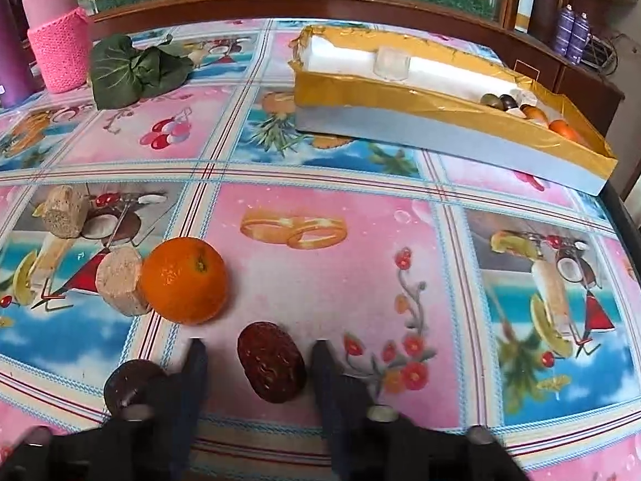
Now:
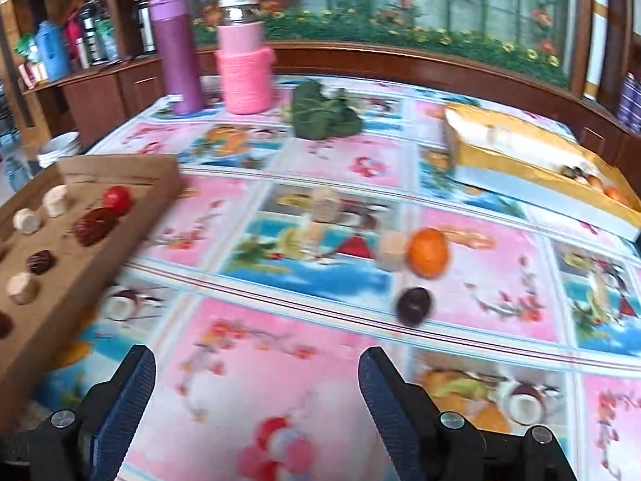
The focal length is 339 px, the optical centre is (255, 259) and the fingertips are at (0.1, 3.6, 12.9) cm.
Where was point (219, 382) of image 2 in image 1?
out of view
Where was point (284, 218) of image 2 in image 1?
[31, 238]
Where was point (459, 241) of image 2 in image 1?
[278, 237]
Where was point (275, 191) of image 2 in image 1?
[36, 196]
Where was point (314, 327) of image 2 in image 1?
[18, 414]
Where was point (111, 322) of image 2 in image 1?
out of view
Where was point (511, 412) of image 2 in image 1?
out of view
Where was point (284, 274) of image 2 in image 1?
[6, 329]
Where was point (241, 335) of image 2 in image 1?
out of view
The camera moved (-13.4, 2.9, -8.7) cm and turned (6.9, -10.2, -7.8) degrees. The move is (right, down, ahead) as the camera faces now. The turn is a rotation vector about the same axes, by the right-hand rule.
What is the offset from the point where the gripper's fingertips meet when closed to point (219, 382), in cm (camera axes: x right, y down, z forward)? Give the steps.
Match in image 1: out of view, so can't triangulate
Estimated depth ≈ 19.0 cm
Right of the camera ≈ -2.1 cm
Down from the camera ≈ 7.2 cm
From the fingertips = (right, down, depth) - fingertips = (-2.1, 7.2, 19.0) - (0.1, 3.6, 12.9) = (-2.2, 3.6, 6.1) cm
Between the fingers? no
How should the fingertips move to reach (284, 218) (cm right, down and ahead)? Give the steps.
Match in image 1: (31, 238)
Lens distortion: too large to triangulate
Estimated depth ≈ 29.5 cm
Right of the camera = (x - centre x) * depth / focal length = (284 - 255) * 29.5 / 339 = 2.5 cm
Down from the camera = (y - centre y) * depth / focal length = (218 - 259) * 29.5 / 339 = -3.6 cm
From the fingertips = (right, down, depth) - fingertips = (2.5, -3.6, 29.5) - (0.1, 3.6, 12.9) = (2.4, -7.2, 16.6) cm
Between the fingers? no
